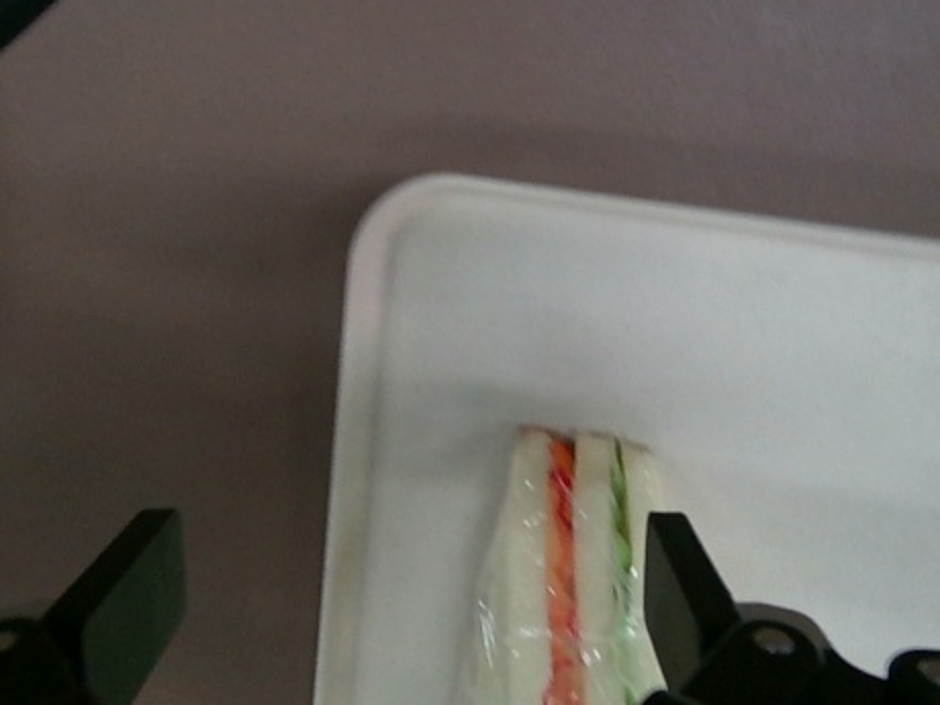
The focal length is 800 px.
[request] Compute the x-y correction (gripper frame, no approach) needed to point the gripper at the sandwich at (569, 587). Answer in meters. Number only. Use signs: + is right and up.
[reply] [0.039, -0.055]
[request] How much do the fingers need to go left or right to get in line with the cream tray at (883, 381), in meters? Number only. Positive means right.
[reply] 0.140
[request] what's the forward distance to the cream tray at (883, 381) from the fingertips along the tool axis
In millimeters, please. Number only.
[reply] 86
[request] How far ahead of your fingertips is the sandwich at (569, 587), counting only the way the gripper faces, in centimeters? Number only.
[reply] 6.6
